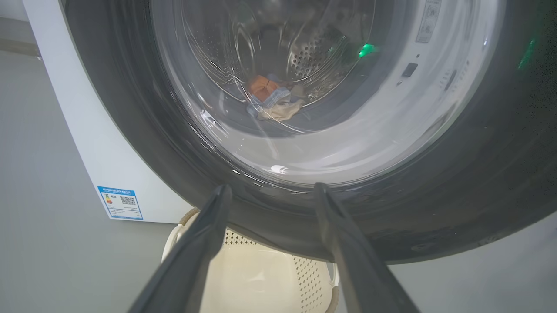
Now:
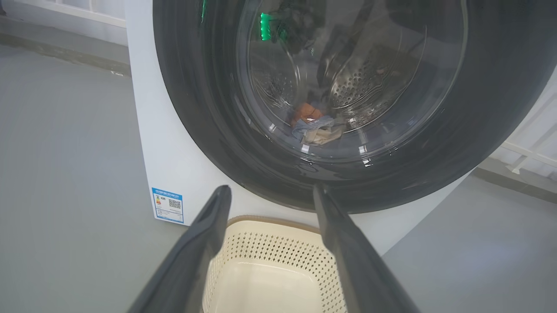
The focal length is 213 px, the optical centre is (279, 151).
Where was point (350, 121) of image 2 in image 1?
[310, 95]
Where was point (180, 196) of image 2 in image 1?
[132, 192]
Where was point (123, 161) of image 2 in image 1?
[64, 159]
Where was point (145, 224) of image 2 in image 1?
[99, 226]
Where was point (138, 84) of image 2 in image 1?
[51, 69]
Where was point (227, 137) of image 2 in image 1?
[170, 122]
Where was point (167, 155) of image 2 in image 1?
[106, 149]
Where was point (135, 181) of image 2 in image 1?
[81, 181]
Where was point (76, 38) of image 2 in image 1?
out of view
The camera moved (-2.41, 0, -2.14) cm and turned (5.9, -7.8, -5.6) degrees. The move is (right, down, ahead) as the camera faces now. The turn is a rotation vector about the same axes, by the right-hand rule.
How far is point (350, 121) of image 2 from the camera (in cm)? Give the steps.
In image 1: (310, 95)
Lens distortion: small
With the camera's turn undone = (310, 95) rotated by (-5.9, 7.8, 5.6) degrees = (344, 121)
Shift in x = 344 − 350 = -6 px, too small to triangulate
Estimated depth ≈ 38.3 cm
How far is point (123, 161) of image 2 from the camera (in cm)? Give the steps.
In image 1: (64, 159)
Lens distortion: too large to triangulate
Estimated depth ≈ 60.6 cm
